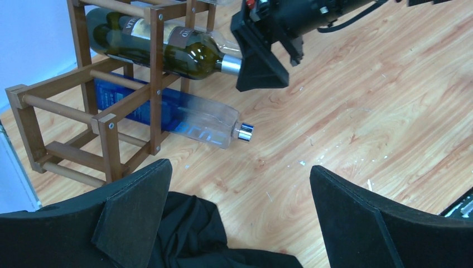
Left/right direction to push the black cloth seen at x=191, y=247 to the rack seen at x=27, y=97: left.
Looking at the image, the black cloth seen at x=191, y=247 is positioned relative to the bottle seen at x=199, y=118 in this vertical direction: down.
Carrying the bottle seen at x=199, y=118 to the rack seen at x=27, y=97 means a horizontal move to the left in the frame.
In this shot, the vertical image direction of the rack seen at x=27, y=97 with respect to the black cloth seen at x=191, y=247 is up.
